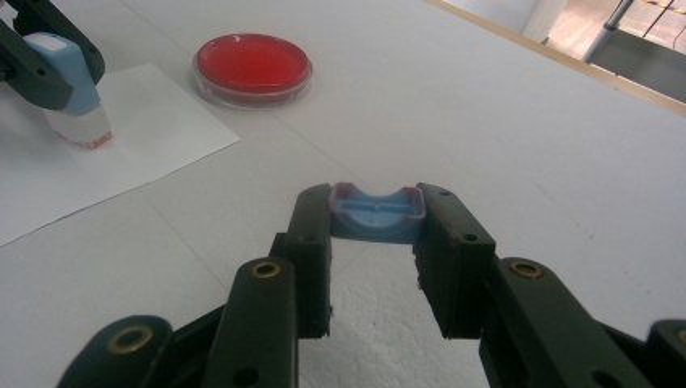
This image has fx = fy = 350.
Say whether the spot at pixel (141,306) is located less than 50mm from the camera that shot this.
no

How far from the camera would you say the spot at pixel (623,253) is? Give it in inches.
about 7.5in

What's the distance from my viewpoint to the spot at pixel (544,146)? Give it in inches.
about 9.8in

